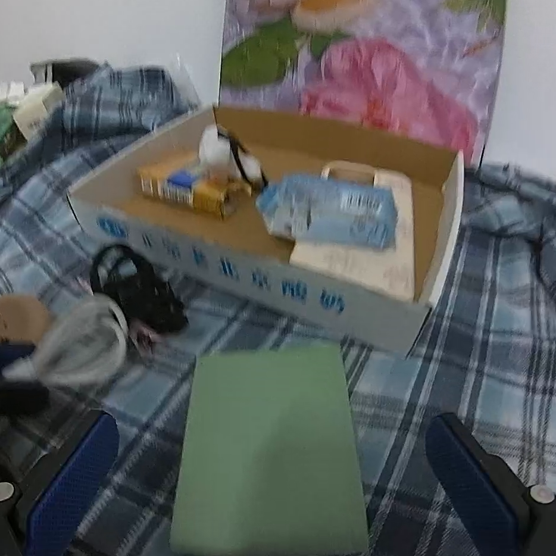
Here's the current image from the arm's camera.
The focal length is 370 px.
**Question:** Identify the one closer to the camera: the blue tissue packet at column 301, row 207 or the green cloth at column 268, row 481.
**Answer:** The green cloth.

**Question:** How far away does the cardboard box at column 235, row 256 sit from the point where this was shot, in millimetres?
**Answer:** About 173 millimetres.

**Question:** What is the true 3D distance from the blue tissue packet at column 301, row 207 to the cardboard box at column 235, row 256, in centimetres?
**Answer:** About 5.7 centimetres.

